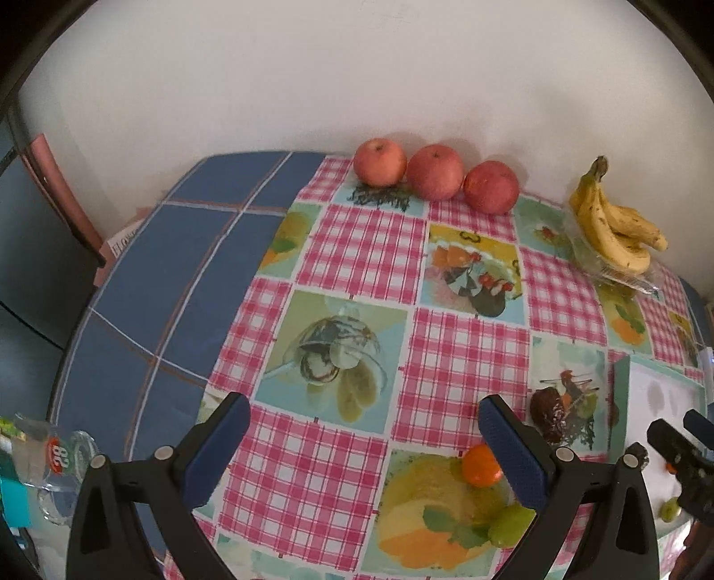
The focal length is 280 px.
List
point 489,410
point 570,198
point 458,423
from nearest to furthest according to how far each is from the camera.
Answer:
point 489,410, point 458,423, point 570,198

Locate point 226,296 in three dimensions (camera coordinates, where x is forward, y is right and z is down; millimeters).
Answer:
(266, -144, -18)

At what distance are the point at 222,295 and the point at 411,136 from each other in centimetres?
34.2

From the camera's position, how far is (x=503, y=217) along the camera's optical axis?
32.6 centimetres

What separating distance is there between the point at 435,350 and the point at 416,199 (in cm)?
20.9

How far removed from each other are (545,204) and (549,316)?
0.224 m

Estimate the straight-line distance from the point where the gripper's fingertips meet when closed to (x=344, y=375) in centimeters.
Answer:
10.0

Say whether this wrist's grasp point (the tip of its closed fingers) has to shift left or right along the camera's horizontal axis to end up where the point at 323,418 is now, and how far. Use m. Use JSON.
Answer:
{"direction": "left", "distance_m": 0.030}

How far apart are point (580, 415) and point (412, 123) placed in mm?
430

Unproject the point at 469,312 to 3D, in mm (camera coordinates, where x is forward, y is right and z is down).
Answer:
(252, 105, -1)

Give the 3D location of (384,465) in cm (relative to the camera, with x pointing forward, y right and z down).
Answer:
(19.2, 1.8, 12.0)

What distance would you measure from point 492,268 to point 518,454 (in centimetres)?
24.6

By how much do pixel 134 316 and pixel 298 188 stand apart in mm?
281

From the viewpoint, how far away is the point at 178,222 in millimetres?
331

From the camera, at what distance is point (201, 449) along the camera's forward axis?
6.6 centimetres

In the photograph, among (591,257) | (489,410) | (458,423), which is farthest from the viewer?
(591,257)

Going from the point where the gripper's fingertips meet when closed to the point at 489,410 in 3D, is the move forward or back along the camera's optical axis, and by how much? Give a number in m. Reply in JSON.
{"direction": "back", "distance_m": 0.036}

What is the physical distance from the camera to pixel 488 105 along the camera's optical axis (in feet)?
0.874

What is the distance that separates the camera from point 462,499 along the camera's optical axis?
176 millimetres

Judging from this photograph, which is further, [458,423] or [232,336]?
[232,336]

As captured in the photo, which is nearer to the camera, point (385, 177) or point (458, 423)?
point (458, 423)

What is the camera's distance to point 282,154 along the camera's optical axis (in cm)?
40.3

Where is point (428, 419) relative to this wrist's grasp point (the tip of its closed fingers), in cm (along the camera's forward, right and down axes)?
(7.9, 5.5, 5.2)

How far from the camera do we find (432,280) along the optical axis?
26.7cm

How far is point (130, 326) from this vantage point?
249mm

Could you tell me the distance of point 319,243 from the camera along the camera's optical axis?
0.293 m

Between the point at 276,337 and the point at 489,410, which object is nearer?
the point at 489,410
